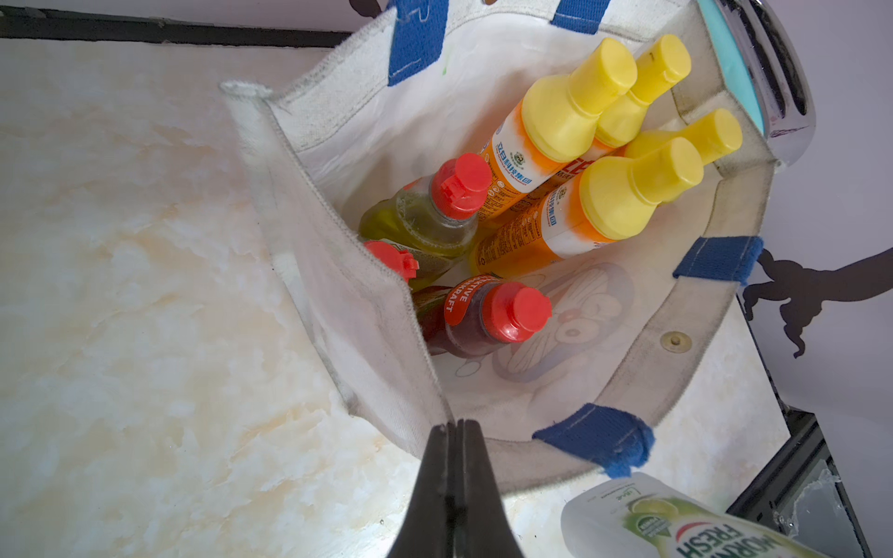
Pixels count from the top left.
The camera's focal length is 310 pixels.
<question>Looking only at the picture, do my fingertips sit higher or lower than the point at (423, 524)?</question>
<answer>Higher.</answer>
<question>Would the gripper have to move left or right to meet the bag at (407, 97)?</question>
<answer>Left.</answer>
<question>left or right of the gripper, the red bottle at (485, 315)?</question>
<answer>Right.</answer>
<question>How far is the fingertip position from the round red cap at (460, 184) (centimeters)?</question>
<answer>11.3 centimeters.</answer>
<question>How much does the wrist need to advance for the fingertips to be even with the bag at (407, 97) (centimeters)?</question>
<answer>13.6 centimeters.</answer>
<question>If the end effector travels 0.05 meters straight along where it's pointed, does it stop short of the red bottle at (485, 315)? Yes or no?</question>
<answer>Yes.</answer>
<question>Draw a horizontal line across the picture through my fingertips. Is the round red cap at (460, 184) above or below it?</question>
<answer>Above.</answer>
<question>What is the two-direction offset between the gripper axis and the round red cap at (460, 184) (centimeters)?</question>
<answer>Right: 0.6 centimeters, up: 5.1 centimeters.</answer>
